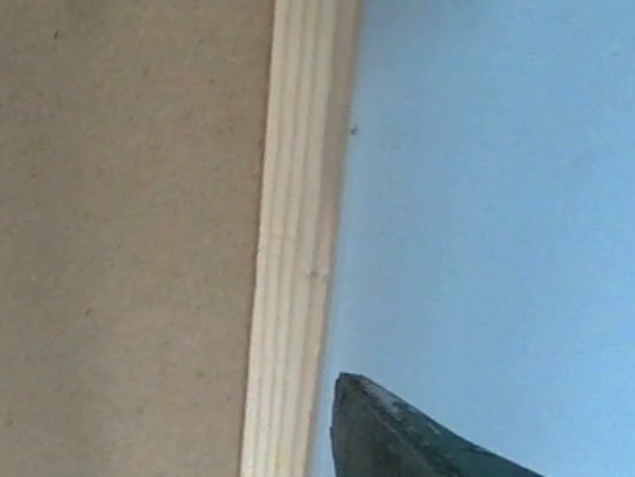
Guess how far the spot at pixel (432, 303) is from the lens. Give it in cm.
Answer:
Around 19.2 cm.
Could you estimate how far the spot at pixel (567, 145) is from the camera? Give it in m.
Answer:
I'd say 0.180 m.
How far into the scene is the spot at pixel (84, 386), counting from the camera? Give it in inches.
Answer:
The spot at pixel (84, 386) sits about 8.3 in away.
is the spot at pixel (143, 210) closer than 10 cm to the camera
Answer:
no
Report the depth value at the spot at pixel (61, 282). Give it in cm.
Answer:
Looks like 20.3 cm.
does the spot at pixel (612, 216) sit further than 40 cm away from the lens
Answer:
no
